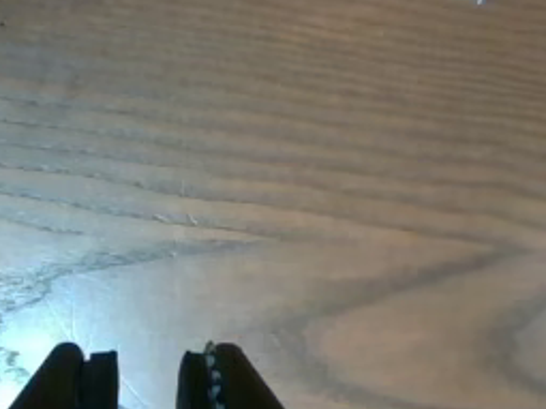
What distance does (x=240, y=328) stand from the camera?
260mm

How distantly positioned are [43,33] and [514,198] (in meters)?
0.191

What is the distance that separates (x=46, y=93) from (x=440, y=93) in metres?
0.141

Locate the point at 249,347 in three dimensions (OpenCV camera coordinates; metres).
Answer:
(-0.010, 0.052, 0.265)

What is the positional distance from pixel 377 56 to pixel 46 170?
0.393 feet

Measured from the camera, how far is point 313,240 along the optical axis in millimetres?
261

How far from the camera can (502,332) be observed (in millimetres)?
310

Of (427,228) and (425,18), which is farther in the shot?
(427,228)

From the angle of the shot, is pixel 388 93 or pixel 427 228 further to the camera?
pixel 427 228

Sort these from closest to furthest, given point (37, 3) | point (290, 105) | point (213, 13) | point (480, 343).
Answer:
point (37, 3)
point (213, 13)
point (290, 105)
point (480, 343)

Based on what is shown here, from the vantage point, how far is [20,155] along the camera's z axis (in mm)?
208

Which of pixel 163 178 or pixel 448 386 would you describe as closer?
pixel 163 178

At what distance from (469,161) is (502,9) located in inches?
2.22

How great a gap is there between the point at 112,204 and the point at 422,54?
0.121 m

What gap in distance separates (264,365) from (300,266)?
40 millimetres

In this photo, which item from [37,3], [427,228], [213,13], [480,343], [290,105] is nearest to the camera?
[37,3]

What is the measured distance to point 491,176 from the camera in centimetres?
28.2

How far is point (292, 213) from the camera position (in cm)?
25.3

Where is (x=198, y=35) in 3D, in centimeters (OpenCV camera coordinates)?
(-2.4, -5.4, 21.9)

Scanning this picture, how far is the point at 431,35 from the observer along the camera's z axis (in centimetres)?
25.3

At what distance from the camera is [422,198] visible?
0.897 ft

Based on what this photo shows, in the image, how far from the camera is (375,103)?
253 millimetres

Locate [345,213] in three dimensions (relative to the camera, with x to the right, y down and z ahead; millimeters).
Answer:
(25, 3, 262)
